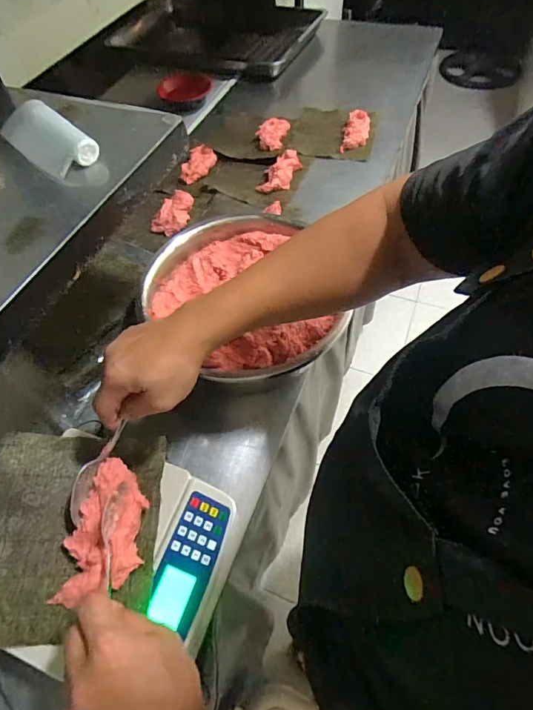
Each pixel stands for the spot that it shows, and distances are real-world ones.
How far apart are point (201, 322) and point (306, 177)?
24.19 inches

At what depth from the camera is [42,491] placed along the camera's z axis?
0.443m

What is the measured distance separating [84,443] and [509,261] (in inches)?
17.92

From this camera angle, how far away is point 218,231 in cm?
63.6

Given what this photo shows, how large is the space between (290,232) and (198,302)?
27.7 centimetres

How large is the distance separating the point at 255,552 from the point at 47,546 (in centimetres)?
41.5

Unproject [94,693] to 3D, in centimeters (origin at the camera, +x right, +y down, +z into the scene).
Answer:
(-12.1, 23.6, 29.1)

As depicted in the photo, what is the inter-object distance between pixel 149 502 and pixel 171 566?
0.073m

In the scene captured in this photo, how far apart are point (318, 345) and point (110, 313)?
325mm

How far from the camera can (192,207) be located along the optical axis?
817 millimetres

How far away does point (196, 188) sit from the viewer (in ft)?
2.740

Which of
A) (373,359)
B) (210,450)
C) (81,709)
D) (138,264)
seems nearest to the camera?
(81,709)

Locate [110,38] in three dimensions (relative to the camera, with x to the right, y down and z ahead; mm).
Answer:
(-455, -927, 1176)

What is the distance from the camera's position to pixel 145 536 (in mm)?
437

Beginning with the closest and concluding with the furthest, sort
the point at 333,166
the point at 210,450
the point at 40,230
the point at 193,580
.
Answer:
the point at 40,230
the point at 193,580
the point at 210,450
the point at 333,166

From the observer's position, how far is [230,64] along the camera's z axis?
1.110 metres

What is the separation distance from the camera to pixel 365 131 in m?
0.931

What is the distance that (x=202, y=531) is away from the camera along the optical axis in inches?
18.63

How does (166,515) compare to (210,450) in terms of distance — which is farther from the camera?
(210,450)

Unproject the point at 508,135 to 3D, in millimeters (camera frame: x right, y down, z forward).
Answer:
(159, -145, 273)

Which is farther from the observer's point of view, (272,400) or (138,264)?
(138,264)

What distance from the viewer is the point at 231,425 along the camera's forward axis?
60.3cm

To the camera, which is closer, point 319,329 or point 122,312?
point 319,329
